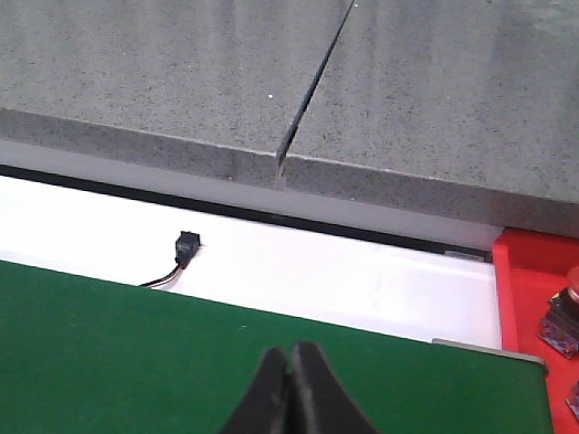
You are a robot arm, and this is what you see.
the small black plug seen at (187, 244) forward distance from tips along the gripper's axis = 39.9 cm
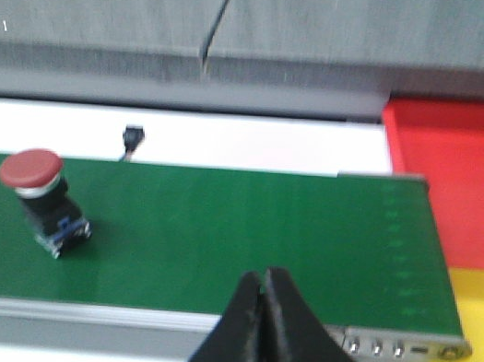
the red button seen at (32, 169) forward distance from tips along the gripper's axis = 17.9 cm
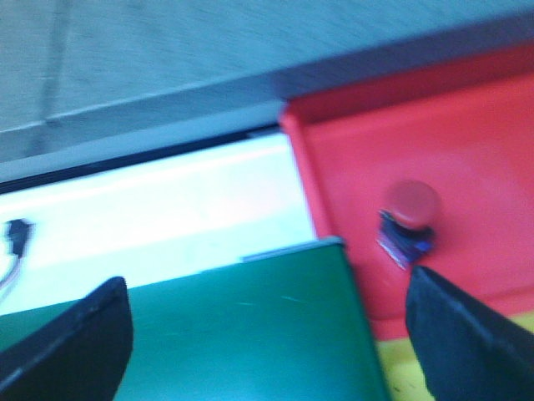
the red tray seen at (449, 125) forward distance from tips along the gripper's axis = 32.6 cm
